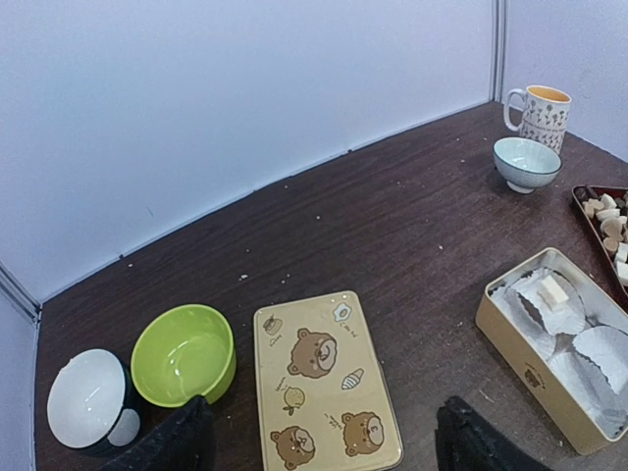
The point at (478, 159) is at a depth of 534 millimetres.
A string stretched from the point at (193, 314) to the point at (302, 73) would measure 418 millimetres.
Of the point at (462, 411) and the point at (342, 323), the one farther from the camera is the point at (342, 323).
The direct distance between the point at (478, 159) and the point at (448, 186) works out to 112 millimetres.
Between the point at (448, 186) and the point at (193, 314), the greater distance from the camera belongs to the point at (448, 186).
The picture puts the point at (302, 73) at a depth of 505 millimetres.
